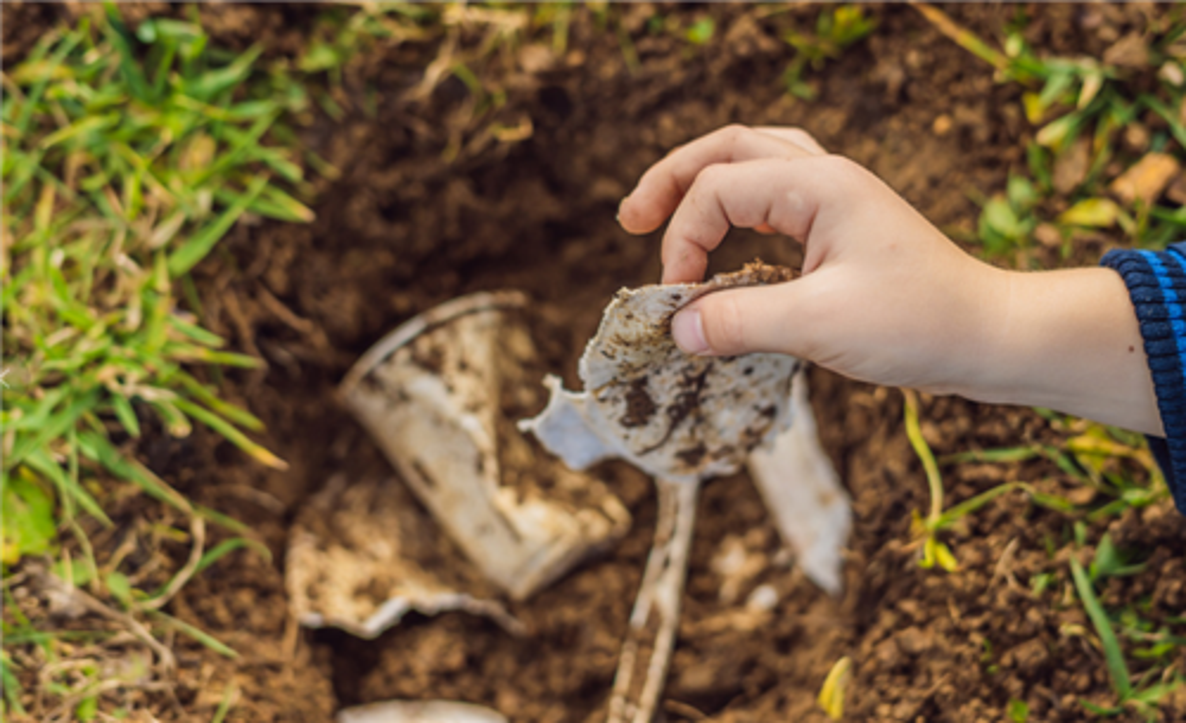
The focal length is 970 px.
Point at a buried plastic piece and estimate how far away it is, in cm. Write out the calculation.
Position in the image: (477, 442)
Endpoints: (406, 323), (563, 572)
Size in pixels = √((563 - 406)² + (572 - 323)²) = 294 px
True size ≈ 9.5 cm
Depth = focal length × true size / size in pixels = 970 × 9.5 / 294 = 31.3 cm
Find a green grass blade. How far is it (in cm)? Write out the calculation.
Position in the image: (1104, 631)
Endpoints: (1073, 558), (1127, 698)
Size in pixels = √((1127 - 1073)² + (698 - 558)²) = 150 px
True size ≈ 3.8 cm
Depth = focal length × true size / size in pixels = 970 × 3.8 / 150 = 24.6 cm
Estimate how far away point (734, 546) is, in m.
0.339
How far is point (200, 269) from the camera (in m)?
0.310
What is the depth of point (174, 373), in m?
0.290
